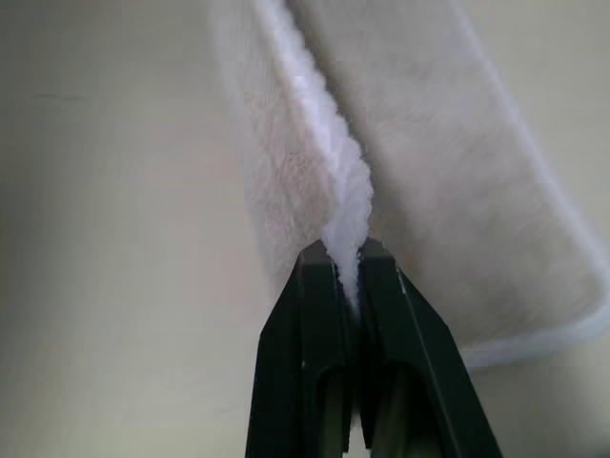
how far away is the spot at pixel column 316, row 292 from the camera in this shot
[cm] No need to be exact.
About 7 cm
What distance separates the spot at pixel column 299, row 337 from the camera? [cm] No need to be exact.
About 6 cm
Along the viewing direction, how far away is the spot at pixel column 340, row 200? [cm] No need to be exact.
About 9 cm
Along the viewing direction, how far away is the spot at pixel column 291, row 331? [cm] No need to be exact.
About 6 cm
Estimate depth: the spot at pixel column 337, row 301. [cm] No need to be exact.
About 7 cm
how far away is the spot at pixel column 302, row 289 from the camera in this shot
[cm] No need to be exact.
About 7 cm
